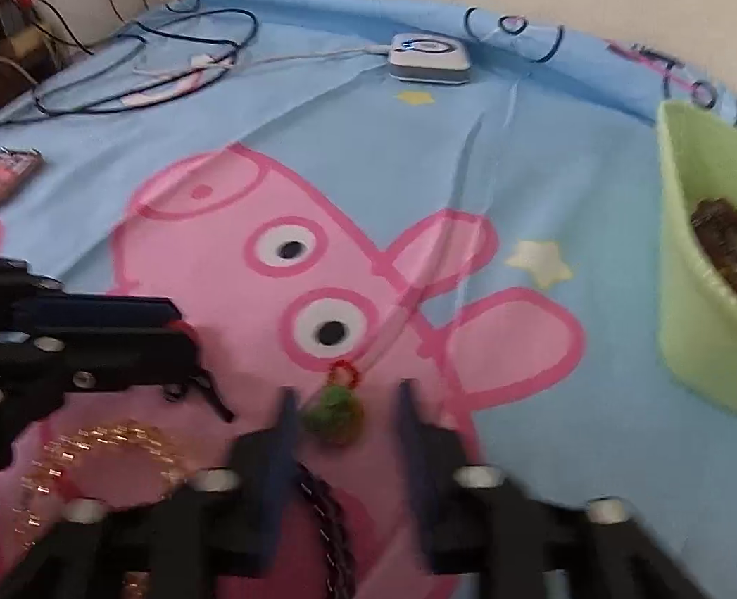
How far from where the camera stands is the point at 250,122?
0.802ft

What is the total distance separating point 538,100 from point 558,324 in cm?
19.4

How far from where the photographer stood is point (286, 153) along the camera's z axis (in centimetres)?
22.0

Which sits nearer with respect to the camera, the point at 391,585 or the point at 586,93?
the point at 391,585

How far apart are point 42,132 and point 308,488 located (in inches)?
14.40

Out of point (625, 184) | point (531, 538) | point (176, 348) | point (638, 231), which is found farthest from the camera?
point (625, 184)

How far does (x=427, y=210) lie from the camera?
0.615ft

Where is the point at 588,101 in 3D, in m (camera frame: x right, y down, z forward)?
(0.165, -0.146, 0.267)

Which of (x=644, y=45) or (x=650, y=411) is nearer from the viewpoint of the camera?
(x=650, y=411)

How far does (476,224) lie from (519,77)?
0.186 metres

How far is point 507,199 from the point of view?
0.630 ft

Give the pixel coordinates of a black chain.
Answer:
[321,572]

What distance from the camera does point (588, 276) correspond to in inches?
6.37

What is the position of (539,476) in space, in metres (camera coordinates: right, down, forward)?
(0.051, 0.052, 0.113)

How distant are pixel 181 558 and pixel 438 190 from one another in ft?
0.589

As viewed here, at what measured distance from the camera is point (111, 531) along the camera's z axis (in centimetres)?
6.2

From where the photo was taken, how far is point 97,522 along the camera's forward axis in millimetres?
60

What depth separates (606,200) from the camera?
0.634 ft

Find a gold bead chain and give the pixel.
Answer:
[109,450]
